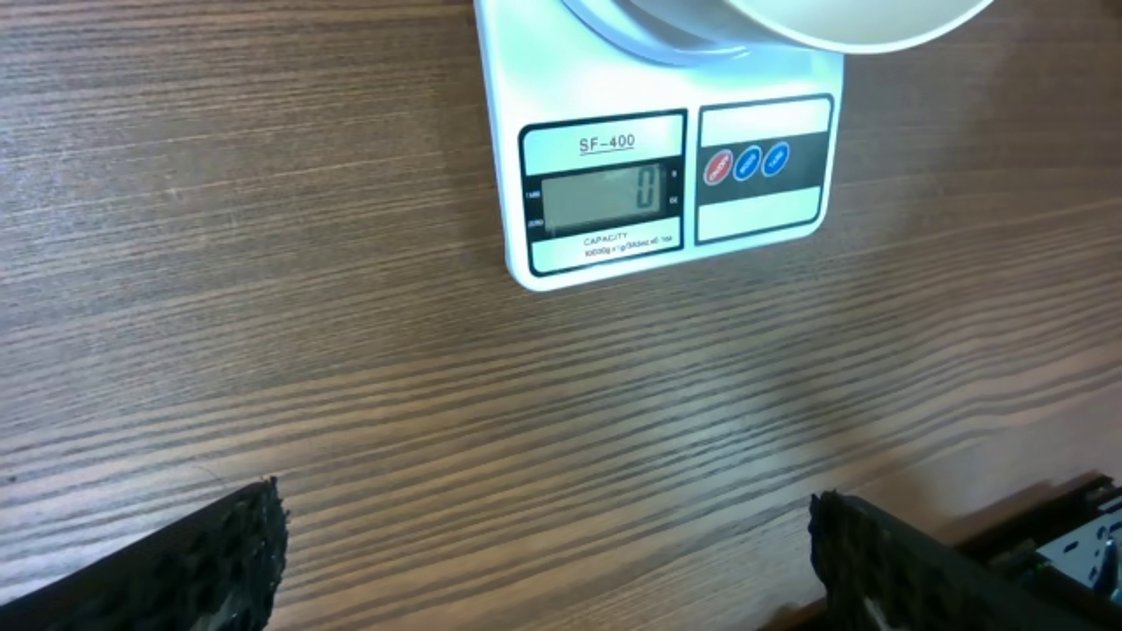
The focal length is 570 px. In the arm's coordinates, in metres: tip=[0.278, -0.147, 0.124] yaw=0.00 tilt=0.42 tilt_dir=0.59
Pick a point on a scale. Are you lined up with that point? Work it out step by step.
Scale: pixel (663, 130)
Where the gripper would land: (435, 327)
Gap right in the image ≈ 0.084 m
Gap up in the image ≈ 0.075 m
Image right, in the arm's axes = (cos(yaw), sin(yaw)) = (cos(0.00), sin(0.00)) = (1.000, 0.000)
Image up, in the arm's axes = (-sin(yaw), cos(yaw)) = (0.000, 1.000)
Move = gap right * image right + gap up * image up = 0.084 * (1.000, 0.000) + 0.075 * (0.000, 1.000) = (0.084, 0.075) m
Target = tip + move = (0.278, -0.147) + (0.084, 0.075) = (0.362, -0.072) m
Distance to move = sqrt(0.084^2 + 0.075^2) = 0.113 m
Lined up (within 0.02 m)? 0.113 >= 0.02, so no
